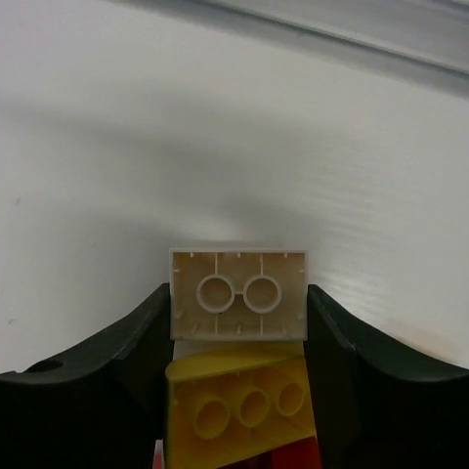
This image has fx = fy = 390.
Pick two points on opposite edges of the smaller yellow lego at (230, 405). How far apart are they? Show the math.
Actual span ~ 4.7 cm
Edges: (168, 417), (309, 392)
Apparent span = sqrt((309 - 168)**2 + (417 - 392)**2) = 143 px
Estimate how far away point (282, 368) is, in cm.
12.7
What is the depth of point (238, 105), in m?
0.154
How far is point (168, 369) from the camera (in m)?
0.118
